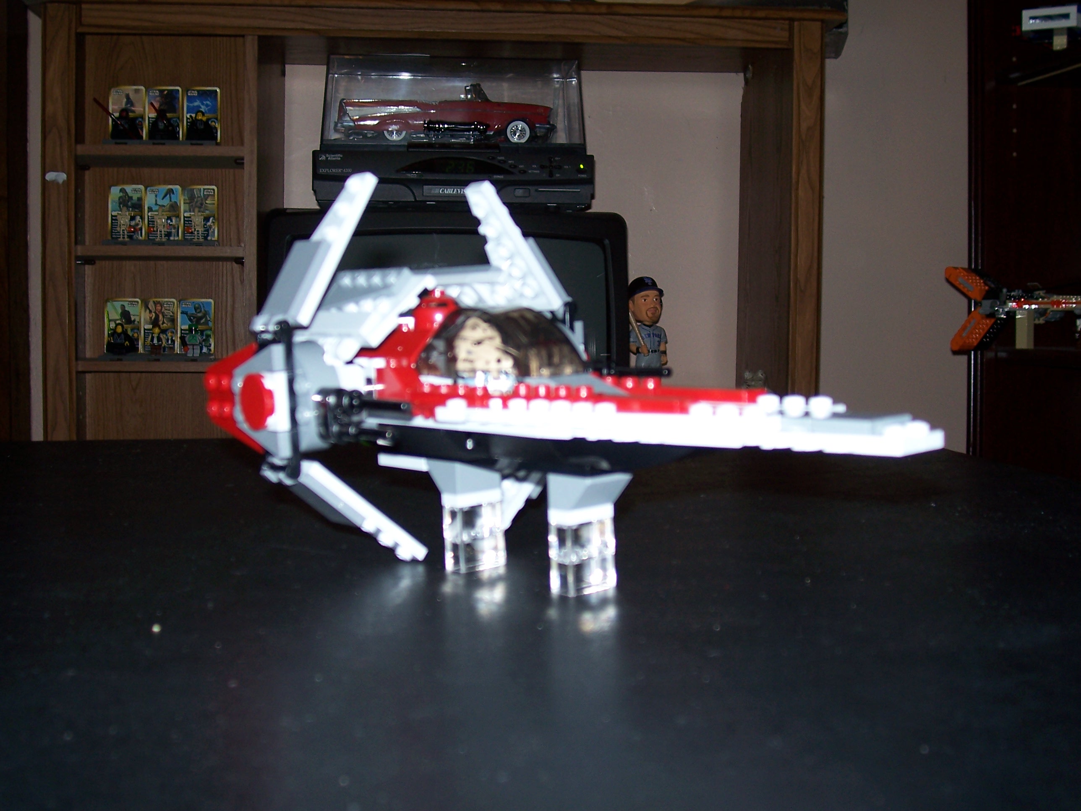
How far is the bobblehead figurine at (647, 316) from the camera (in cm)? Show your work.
Endpoints: (646, 276), (648, 367)
Actual size ≈ 12.0 cm
Size in pixels = √((648 - 646)² + (367 - 276)²) = 91 px
Focal length ≈ 1310 px
Depth = focal length · actual size / size in pixels = 1310 · 12.0 / 91 = 172.7 cm
